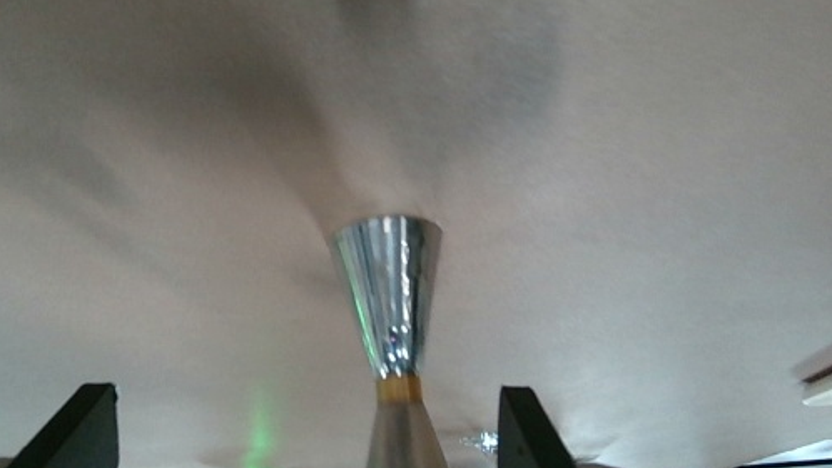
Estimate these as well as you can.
- In order to align with the jigger near (388, 281), should the arm translate left or right?
- right
- Compute the depth of the jigger near (388, 281) in camera coordinates. No need to be exact. Don't use digits.
- twenty-one centimetres
